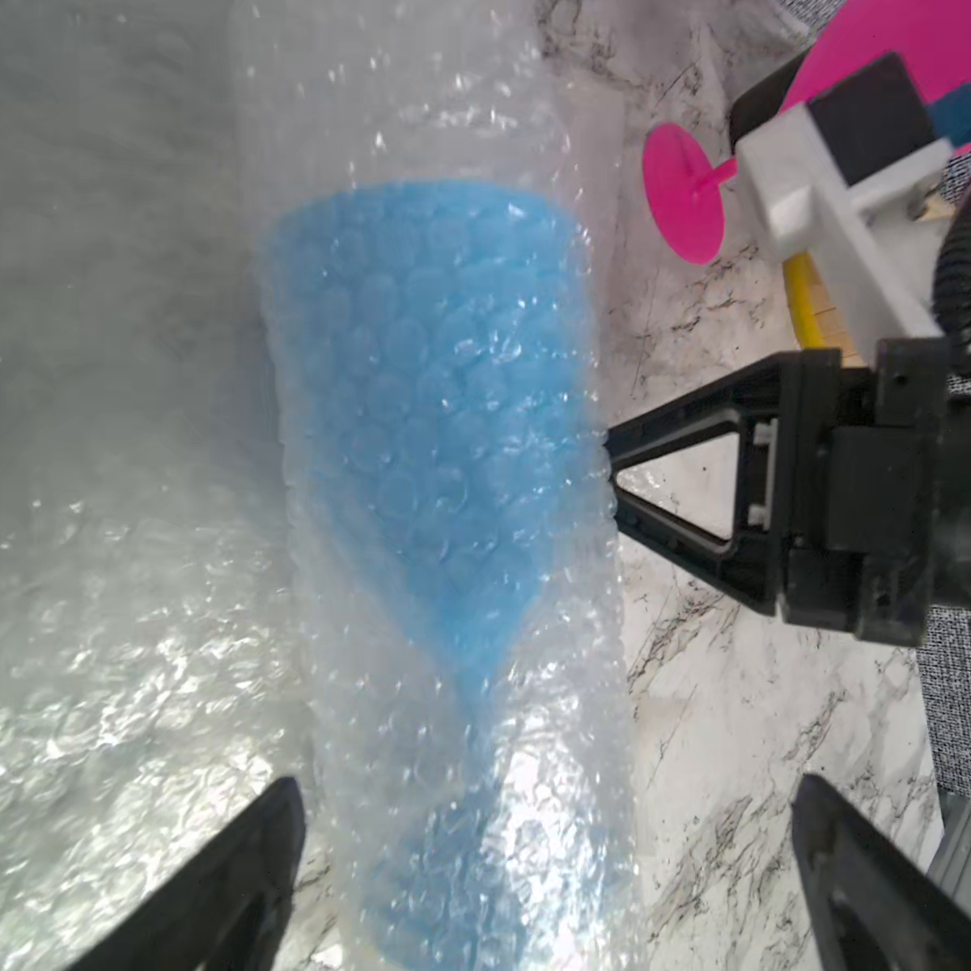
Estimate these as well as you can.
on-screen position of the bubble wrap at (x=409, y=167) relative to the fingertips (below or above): above
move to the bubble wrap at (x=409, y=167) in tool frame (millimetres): left: 27, then up: 94, then forward: 69
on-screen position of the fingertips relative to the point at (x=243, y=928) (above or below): above
